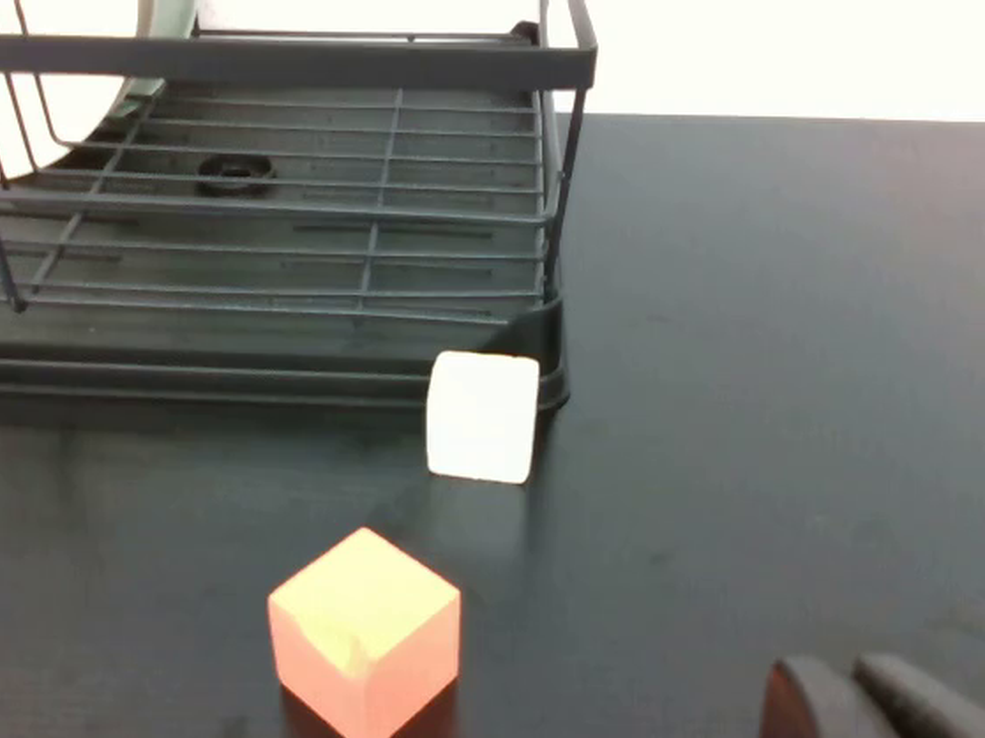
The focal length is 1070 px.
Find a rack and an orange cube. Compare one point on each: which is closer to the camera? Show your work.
Rack: pixel (297, 62), depth ≈ 34.1 cm
Orange cube: pixel (364, 636), depth ≈ 28.5 cm
Compare the depths: 28.5 < 34.1
Closer to the camera: orange cube
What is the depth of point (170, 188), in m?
0.514
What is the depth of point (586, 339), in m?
0.453
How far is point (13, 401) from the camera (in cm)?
40.5
